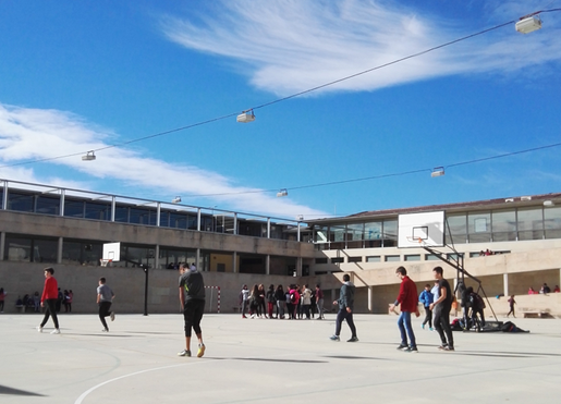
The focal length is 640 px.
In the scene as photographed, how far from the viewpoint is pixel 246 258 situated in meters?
57.0

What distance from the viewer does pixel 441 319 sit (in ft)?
45.2

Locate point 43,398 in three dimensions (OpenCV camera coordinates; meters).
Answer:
(-2.68, 2.21, 7.10)

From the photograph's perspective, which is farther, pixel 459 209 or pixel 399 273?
pixel 459 209

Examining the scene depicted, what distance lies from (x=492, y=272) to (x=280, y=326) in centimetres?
2442

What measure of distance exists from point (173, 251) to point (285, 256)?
36.3 feet

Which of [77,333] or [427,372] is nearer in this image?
[427,372]

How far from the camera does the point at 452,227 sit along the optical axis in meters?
52.0

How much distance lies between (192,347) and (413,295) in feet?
15.9

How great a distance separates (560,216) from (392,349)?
1475 inches

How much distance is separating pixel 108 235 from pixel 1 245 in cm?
692

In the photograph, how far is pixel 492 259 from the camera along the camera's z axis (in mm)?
44336

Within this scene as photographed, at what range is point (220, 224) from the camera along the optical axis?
50.6m

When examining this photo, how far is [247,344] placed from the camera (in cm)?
1460

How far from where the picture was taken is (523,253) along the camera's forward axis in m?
43.3

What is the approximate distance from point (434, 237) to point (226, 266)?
24205 millimetres

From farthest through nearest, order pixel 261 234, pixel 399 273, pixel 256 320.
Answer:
1. pixel 261 234
2. pixel 256 320
3. pixel 399 273

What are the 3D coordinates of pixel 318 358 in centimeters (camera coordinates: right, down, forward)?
(70, 287, 1160)

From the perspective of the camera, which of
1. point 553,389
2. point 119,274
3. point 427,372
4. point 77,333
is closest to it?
point 553,389

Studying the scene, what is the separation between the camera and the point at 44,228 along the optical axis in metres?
40.3

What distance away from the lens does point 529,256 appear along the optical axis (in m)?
42.8

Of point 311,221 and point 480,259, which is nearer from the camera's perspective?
point 480,259

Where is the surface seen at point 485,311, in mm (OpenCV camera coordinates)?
(13834, 7439, 43028)
